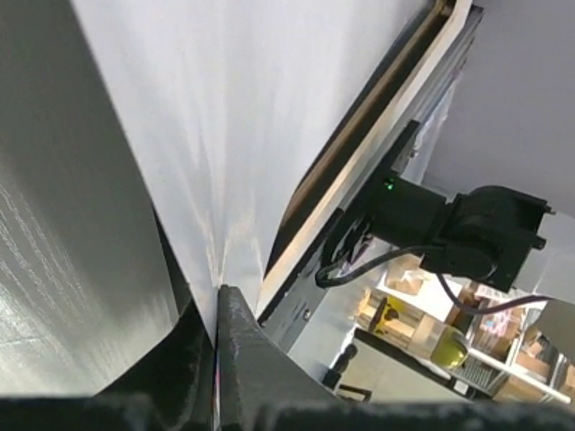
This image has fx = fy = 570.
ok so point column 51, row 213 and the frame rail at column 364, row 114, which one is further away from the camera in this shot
The frame rail at column 364, row 114
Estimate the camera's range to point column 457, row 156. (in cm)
89.6 cm
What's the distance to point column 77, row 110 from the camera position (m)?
0.136 m
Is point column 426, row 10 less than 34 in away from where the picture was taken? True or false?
True
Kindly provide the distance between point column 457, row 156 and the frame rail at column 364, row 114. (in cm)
54.3 cm
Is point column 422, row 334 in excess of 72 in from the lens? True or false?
False
